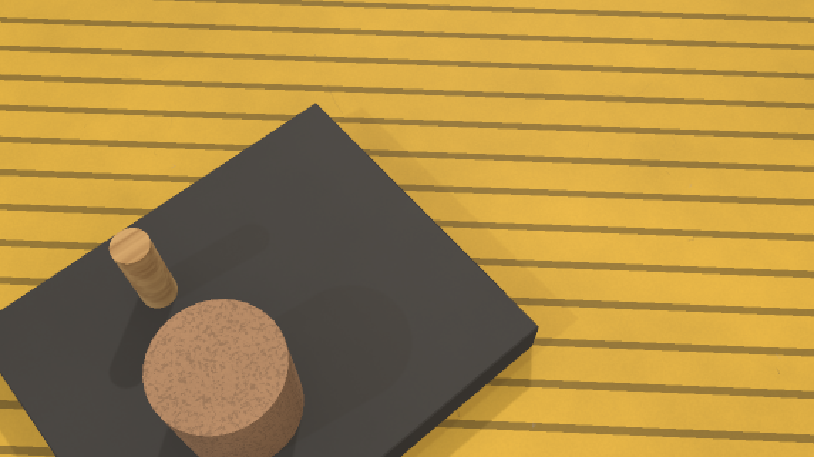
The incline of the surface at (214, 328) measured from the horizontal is 0°.
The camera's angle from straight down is 30°.
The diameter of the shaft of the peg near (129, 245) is 12 millimetres.
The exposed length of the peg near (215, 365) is 36 millimetres.
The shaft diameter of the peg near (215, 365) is 40 millimetres.
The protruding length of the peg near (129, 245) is 32 millimetres.
